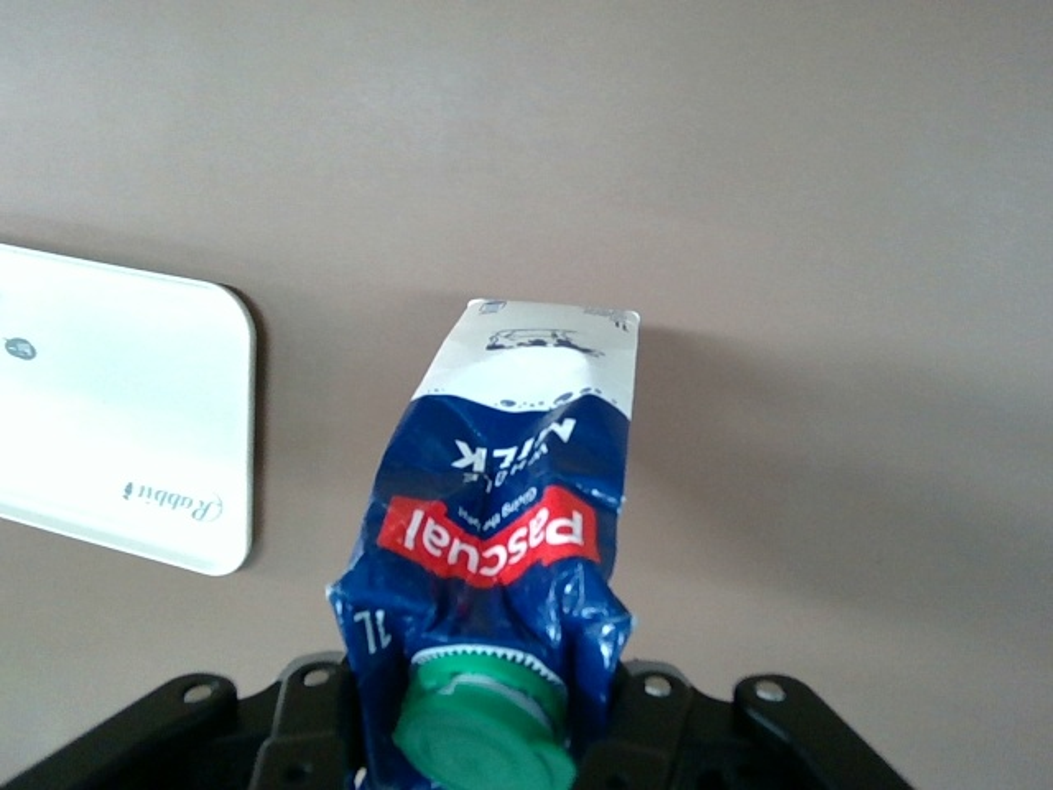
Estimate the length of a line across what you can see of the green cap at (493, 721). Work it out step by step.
Physical span ≈ 2.8 cm
Opposite edges: (398, 721), (563, 721)
Span in the image = 563 − 398 = 165 px
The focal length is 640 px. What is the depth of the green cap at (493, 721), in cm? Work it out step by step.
Depth = focal length × physical span / span in the image = 640 × 2.8 / 165 = 10.9 cm
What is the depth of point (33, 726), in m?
0.585
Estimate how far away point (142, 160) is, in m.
0.413
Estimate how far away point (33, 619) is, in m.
0.548
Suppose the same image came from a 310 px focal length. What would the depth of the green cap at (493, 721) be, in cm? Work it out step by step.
Depth = focal length × physical span / span in the image = 310 × 2.8 / 165 = 5.3 cm
